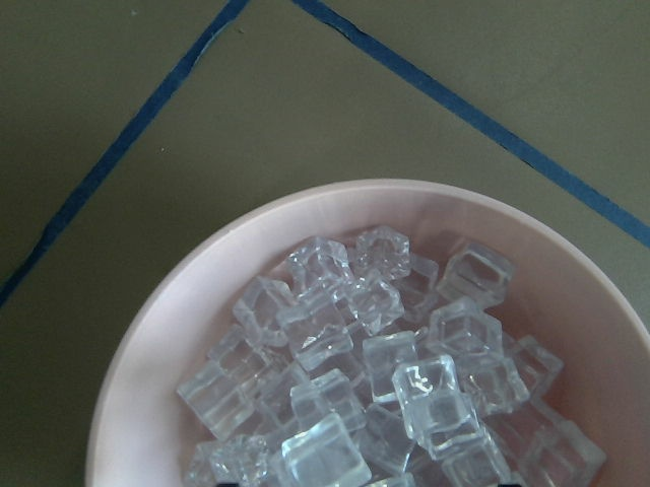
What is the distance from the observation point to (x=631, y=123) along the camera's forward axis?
0.883 ft

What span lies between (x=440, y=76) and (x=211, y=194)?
148 mm

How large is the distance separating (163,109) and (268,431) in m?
0.186

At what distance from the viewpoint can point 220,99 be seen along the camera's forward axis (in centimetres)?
27.1

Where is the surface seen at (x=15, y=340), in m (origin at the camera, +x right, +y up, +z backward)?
(-0.171, -0.054, -0.258)

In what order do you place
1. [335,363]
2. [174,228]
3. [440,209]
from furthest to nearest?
[174,228] > [335,363] > [440,209]

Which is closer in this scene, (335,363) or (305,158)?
(335,363)

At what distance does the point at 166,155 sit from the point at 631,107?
10.59 inches

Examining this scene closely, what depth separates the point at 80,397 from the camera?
0.255 metres

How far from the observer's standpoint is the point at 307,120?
0.885 ft

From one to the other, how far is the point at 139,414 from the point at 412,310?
118mm

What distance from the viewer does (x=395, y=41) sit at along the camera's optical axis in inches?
10.82

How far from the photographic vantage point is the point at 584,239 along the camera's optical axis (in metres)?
0.262

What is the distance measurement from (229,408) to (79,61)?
0.217 metres

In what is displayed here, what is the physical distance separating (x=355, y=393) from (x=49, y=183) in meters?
0.208

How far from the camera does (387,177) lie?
0.873 ft

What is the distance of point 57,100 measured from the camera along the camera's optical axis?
271 mm

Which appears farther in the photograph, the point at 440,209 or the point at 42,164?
the point at 42,164

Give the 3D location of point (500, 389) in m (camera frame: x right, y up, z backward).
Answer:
(0.073, -0.061, -0.196)

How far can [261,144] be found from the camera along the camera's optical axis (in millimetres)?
268

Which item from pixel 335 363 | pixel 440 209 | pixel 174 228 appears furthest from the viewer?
pixel 174 228

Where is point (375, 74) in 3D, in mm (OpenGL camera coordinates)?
(28, 97, -273)

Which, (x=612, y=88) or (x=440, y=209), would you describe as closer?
(x=440, y=209)
